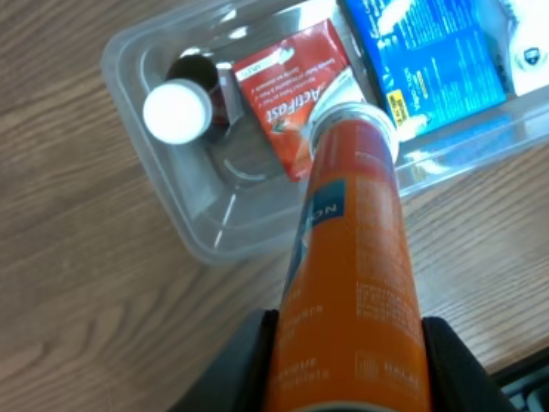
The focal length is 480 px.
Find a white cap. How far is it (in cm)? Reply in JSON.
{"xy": [176, 107], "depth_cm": 22.6}
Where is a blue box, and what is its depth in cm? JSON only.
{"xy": [410, 3], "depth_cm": 30.7}
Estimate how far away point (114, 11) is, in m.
0.320
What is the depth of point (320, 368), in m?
0.071
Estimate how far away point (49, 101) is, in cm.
32.8
